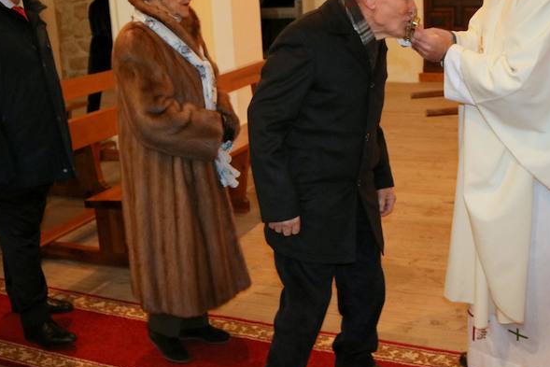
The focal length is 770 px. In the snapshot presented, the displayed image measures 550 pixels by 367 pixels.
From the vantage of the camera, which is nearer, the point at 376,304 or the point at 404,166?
the point at 376,304

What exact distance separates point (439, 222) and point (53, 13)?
6358 mm

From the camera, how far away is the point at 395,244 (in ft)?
14.6

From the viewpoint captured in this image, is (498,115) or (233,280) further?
(233,280)

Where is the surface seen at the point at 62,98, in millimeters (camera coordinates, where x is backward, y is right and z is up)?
(-3377, -933, 373)

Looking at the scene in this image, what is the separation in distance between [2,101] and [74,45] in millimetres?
6922

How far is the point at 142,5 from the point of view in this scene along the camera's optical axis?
9.32 feet

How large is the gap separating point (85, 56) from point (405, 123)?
4.50 metres

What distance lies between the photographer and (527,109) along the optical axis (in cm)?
236

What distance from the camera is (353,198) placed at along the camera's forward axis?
8.34ft

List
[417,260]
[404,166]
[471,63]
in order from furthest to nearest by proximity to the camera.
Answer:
[404,166] → [417,260] → [471,63]

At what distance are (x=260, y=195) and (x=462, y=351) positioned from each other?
127 cm

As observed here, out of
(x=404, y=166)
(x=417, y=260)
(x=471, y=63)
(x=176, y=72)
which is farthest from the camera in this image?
(x=404, y=166)

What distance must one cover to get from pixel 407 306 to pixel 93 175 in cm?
283

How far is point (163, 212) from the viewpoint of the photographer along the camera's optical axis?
9.81 feet

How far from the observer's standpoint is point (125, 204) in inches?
122

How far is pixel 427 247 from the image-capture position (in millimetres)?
4361

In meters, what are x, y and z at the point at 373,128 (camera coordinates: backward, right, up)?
(-2.59, 0.34, 0.19)

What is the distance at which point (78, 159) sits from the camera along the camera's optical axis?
562cm

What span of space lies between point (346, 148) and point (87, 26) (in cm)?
780

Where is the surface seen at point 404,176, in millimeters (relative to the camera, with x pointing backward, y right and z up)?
(-5742, 975, 56)

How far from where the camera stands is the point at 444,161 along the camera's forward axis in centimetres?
608

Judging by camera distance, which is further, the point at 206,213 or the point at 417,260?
the point at 417,260
